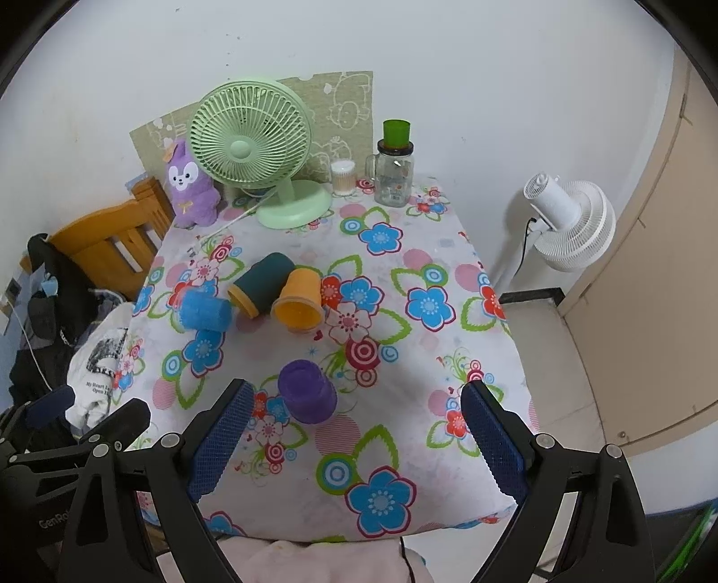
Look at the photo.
Prompt: Compute the depth of the white fan @ (x=574, y=231) in camera coordinates.
A) 291 millimetres B) 991 millimetres C) 537 millimetres D) 1829 millimetres
Response: C) 537 millimetres

Prompt: Set the gripper width for the purple cup @ (x=308, y=393): how wide is it?
A) 55 millimetres B) 24 millimetres C) 36 millimetres
Response: A) 55 millimetres

Prompt: Depth estimate for the purple plush @ (x=195, y=199), please.
A) 524 millimetres B) 1118 millimetres
Response: A) 524 millimetres

